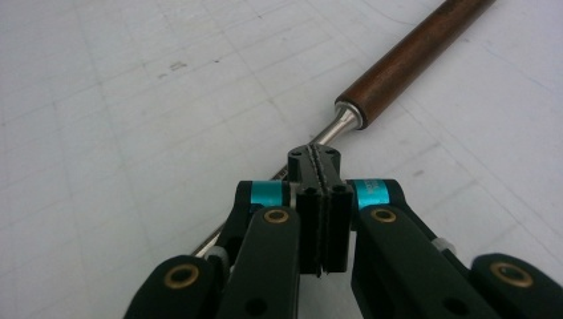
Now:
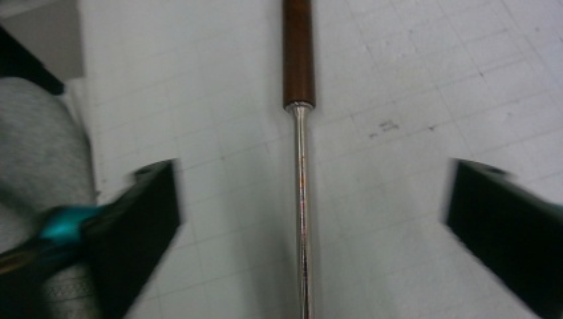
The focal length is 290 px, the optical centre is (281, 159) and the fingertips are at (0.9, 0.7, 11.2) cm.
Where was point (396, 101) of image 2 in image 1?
[186, 47]
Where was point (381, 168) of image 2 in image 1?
[168, 99]
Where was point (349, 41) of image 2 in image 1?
[148, 13]
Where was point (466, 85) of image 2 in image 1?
[248, 25]
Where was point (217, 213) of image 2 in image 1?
out of view
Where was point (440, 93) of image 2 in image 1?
[225, 34]
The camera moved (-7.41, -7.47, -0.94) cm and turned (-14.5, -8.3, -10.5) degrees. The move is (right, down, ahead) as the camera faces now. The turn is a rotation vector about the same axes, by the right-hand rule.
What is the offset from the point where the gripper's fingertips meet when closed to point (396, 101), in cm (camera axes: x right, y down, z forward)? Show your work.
In image 1: (186, 47)
Lens distortion: small
Without the rotation = (186, 47) rotated by (14.5, 8.3, 10.5) degrees = (251, -57)
Parallax in y = -57 - 101 = -158 px
Pixels from centre = -57 - 159 = -216 px
Depth = (focal length · move down - pixels from centre · move ahead) / parallax = (290 · (-7.47) - (-216) · (-0.94)) / (-158) = (-2166.3 - 203.04) / (-158) = -2369.34 / (-158) = 15.0 cm
Right of the camera = (x - centre x) · depth / focal length = (396 - 281) · 15.0 / 290 = 5.9 cm
Down from the camera = (y - centre y) · depth / focal length = (101 - 159) · 15.0 / 290 = -3.0 cm
From the fingertips = (right, down, depth) - fingertips = (5.9, -3.0, 15.0) - (0.9, 0.7, 11.2) = (5.0, -3.7, 3.8) cm
Between the fingers? no
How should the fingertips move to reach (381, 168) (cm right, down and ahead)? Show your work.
In image 1: (168, 99)
Lens distortion: small
Without the rotation = (168, 99) rotated by (14.5, 8.3, 10.5) degrees = (226, 4)
Parallax in y = 4 - 168 = -164 px
Pixels from centre = 4 - 159 = -155 px
Depth = (focal length · move down - pixels from centre · move ahead) / parallax = (290 · (-7.47) - (-155) · (-0.94)) / (-164) = (-2166.3 - 145.7) / (-164) = -2312 / (-164) = 14.1 cm
Right of the camera = (x - centre x) · depth / focal length = (381 - 281) · 14.1 / 290 = 4.9 cm
Down from the camera = (y - centre y) · depth / focal length = (168 - 159) · 14.1 / 290 = 0.4 cm
From the fingertips = (right, down, depth) - fingertips = (4.9, 0.4, 14.1) - (0.9, 0.7, 11.2) = (4.0, -0.3, 2.9) cm
Between the fingers? no
